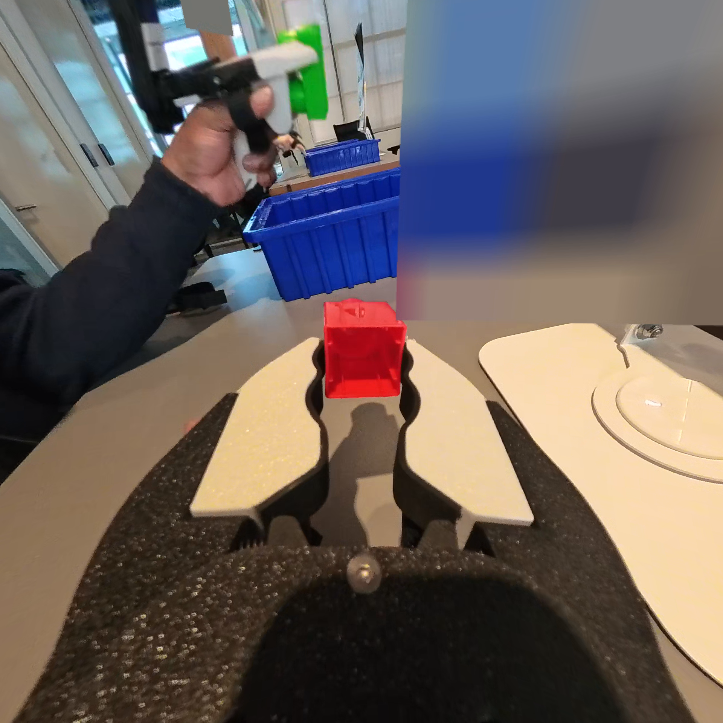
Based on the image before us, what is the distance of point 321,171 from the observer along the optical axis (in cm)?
181.3

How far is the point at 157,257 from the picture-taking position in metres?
0.336

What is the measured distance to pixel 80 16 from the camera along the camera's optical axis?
8.888ft

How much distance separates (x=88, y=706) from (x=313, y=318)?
0.358 metres

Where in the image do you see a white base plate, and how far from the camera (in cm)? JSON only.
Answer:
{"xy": [548, 411], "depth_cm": 20.6}

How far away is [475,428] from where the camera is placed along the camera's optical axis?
8.4 centimetres

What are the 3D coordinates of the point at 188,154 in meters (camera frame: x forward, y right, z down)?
(0.303, -0.172, -0.207)

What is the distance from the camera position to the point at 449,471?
0.072m

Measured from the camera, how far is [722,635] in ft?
0.374

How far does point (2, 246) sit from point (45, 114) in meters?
1.142

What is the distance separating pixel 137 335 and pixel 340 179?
1.547 metres

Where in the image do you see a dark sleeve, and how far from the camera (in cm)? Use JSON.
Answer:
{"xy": [78, 293], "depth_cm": 31.9}

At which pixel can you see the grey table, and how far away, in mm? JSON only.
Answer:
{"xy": [137, 387], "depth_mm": 327}

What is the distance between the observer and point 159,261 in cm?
33.8

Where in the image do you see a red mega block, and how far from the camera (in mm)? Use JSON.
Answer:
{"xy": [362, 360], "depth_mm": 123}

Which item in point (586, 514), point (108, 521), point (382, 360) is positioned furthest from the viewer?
point (108, 521)

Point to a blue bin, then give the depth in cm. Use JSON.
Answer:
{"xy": [328, 242], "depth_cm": 39.3}

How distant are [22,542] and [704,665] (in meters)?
0.361

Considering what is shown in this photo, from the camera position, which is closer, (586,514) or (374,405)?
(586,514)

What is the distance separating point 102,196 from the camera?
8.115ft

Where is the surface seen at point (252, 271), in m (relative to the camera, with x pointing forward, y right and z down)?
(0.570, -0.204, -0.170)

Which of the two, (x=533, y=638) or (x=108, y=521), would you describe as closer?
(x=533, y=638)

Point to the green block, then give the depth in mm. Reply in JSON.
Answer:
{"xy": [307, 78], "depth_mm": 288}
